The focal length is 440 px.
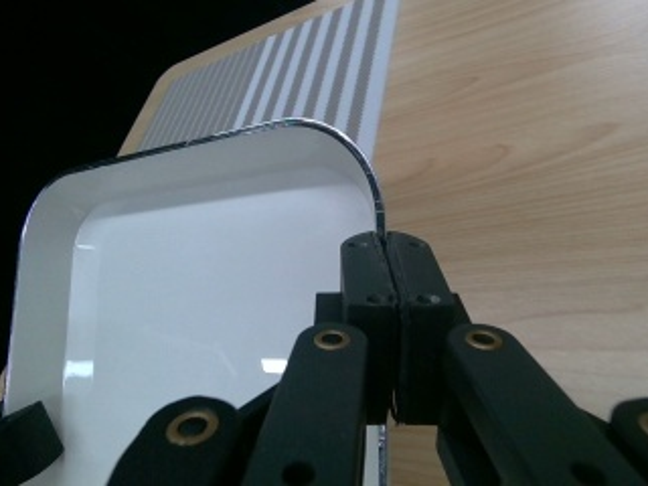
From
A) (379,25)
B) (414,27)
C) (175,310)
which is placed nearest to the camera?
(175,310)

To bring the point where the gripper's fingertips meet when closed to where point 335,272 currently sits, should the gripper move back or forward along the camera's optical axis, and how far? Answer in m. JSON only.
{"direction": "forward", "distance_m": 0.028}

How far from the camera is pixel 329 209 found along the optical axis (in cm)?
15.1

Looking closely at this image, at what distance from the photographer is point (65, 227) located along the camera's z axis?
18.7 cm

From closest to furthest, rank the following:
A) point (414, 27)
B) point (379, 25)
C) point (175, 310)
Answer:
point (175, 310), point (414, 27), point (379, 25)

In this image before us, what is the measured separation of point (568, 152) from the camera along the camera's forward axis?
0.693 ft

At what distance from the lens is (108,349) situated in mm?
178

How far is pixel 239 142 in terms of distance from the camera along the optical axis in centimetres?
14.6

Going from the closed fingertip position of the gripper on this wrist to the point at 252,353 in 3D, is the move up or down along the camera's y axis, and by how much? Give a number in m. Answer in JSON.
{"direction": "down", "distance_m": 0.031}

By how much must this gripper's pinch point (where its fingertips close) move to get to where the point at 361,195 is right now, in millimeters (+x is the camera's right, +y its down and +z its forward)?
(-2, -22, 31)

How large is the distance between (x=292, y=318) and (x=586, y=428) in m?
0.103

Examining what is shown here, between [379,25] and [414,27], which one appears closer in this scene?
[414,27]

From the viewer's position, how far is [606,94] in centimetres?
21.7

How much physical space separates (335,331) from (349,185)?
0.278 ft

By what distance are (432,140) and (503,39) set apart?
0.281ft

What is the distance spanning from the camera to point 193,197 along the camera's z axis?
178mm

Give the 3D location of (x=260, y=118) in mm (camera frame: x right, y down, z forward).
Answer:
(-54, -107, 380)

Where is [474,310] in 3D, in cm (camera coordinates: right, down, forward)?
(6.8, 3.1, 19.6)

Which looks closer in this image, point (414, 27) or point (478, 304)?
point (478, 304)

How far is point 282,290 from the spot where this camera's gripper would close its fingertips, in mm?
49

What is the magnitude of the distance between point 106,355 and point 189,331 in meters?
0.039

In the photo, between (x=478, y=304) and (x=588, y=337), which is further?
(x=478, y=304)

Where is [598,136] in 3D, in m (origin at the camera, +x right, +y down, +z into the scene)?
(0.134, -0.052, 0.207)

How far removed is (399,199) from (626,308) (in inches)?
4.94

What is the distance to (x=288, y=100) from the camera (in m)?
0.371

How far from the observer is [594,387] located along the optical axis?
15.8 cm

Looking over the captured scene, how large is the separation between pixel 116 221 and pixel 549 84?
233 mm
